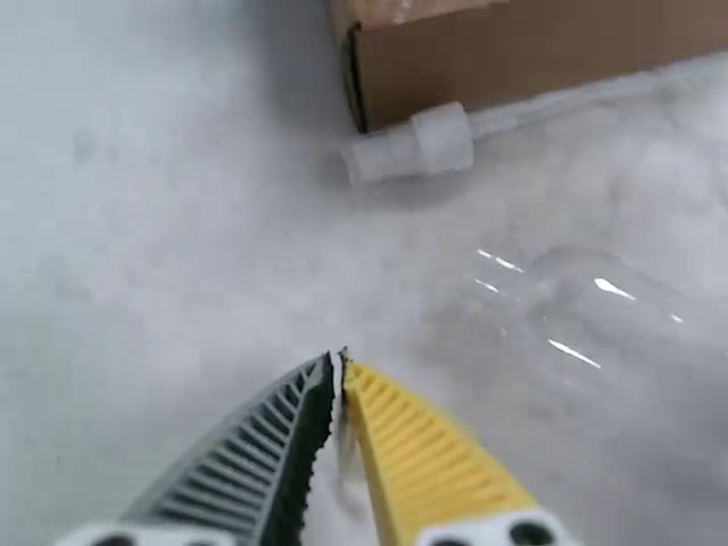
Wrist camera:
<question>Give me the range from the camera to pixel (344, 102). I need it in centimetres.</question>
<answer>19.2 cm or so.</answer>
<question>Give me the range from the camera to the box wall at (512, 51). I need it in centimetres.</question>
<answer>15.7 cm or so.</answer>
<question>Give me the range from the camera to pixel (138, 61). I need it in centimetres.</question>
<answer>21.2 cm or so.</answer>
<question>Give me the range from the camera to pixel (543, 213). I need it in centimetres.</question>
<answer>17.0 cm or so.</answer>
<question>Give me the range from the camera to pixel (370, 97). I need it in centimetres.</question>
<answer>15.5 cm or so.</answer>
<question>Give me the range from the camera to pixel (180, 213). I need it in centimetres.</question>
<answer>18.6 cm or so.</answer>
